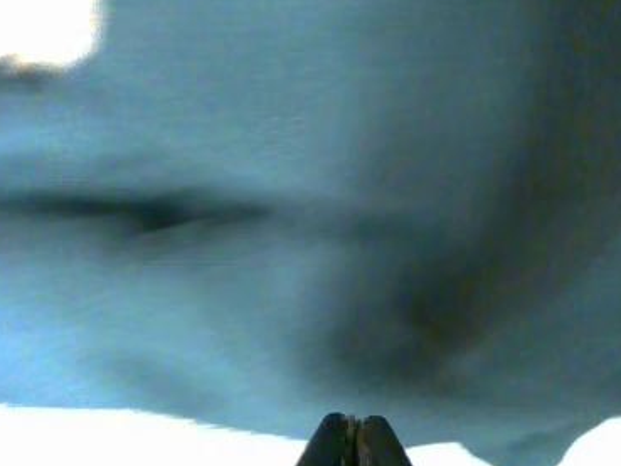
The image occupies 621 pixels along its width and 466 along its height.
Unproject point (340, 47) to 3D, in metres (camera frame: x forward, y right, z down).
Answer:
(0.141, 0.008, -0.048)

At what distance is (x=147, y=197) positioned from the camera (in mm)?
177

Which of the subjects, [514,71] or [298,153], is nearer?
[514,71]

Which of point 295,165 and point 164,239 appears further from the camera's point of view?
point 164,239

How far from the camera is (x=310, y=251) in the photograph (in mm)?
165

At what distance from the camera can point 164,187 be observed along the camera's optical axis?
17.4cm

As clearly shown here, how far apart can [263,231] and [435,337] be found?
0.203 ft

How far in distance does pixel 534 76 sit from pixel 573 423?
105 millimetres

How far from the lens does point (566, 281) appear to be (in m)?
0.150

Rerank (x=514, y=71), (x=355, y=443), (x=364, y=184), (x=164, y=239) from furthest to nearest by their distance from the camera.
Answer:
1. (x=164, y=239)
2. (x=364, y=184)
3. (x=514, y=71)
4. (x=355, y=443)

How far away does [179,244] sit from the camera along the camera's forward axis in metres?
0.182

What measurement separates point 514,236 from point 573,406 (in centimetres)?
5.7

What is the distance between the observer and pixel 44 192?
0.616ft

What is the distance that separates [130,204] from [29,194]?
0.037 meters

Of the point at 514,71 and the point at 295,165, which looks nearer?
the point at 514,71

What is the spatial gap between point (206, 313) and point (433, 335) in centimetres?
7.4

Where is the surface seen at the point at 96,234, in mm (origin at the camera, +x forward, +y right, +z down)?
(188, -71, 1)

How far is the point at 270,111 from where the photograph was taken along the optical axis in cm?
15.4

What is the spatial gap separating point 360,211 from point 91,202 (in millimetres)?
90

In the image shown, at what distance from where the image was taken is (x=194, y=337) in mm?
186

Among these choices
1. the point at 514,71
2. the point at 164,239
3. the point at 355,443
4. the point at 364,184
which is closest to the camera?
the point at 355,443

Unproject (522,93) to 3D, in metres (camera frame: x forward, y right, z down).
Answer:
(0.135, 0.054, -0.035)

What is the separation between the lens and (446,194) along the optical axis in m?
0.149
